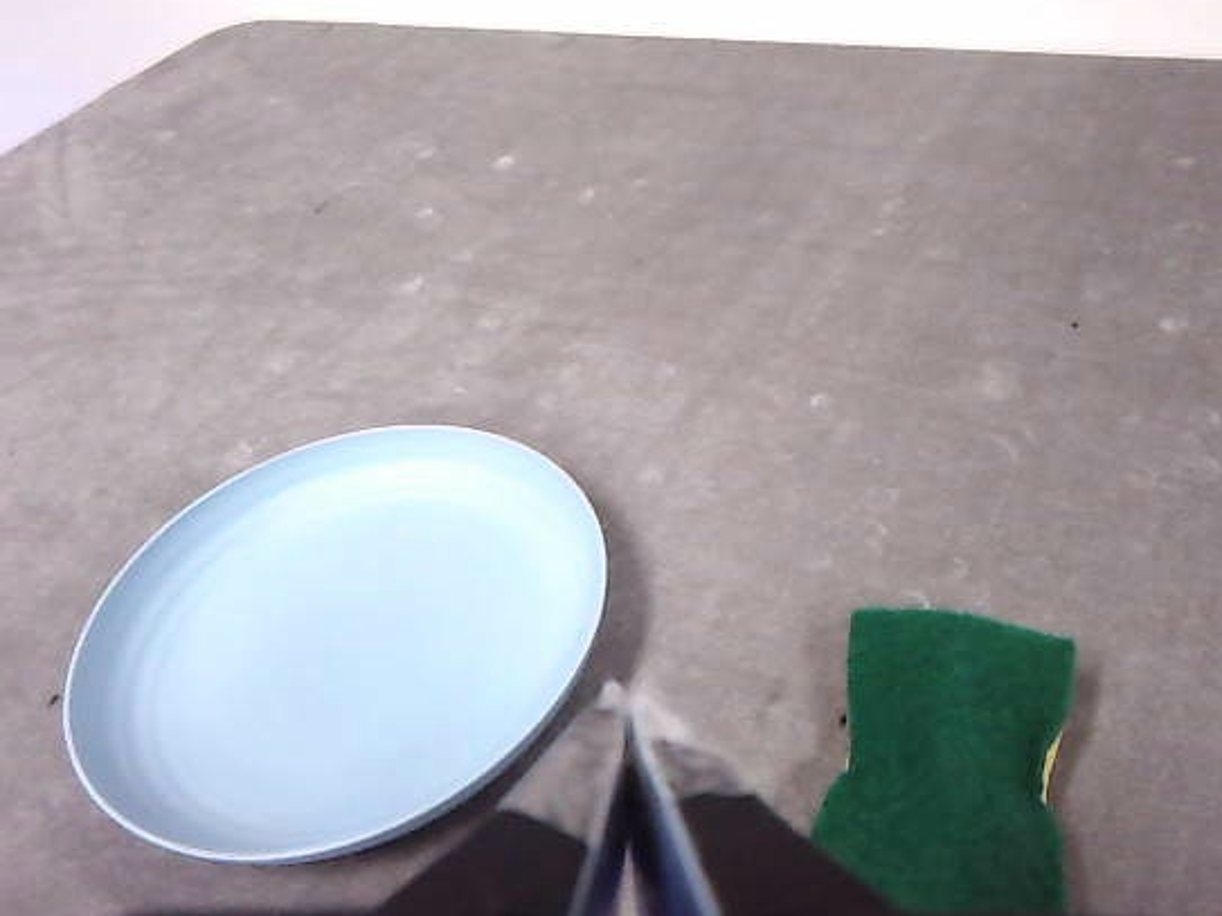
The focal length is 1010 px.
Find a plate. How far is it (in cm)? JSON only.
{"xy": [329, 649], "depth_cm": 39.0}
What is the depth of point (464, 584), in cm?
40.3
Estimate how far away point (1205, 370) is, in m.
0.431
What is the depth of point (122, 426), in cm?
52.2
